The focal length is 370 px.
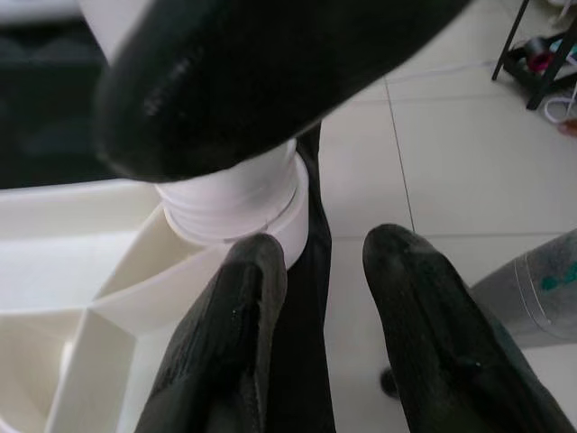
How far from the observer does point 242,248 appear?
8.6 centimetres

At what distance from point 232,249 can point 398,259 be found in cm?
3.9

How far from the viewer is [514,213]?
89.4cm

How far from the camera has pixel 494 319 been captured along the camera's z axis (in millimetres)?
65

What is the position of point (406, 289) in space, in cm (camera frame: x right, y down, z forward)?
(2.3, 1.4, 7.2)

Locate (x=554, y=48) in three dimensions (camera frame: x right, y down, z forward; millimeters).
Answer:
(732, -468, 1022)

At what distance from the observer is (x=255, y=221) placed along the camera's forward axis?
166mm

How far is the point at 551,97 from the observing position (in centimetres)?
103.2

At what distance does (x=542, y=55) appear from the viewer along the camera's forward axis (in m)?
1.015

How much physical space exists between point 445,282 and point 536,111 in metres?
1.201

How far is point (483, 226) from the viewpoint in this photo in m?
0.889

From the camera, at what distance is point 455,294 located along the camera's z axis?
67mm

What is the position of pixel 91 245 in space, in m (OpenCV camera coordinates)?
(-0.121, 0.018, 0.221)

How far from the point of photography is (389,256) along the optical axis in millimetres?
84
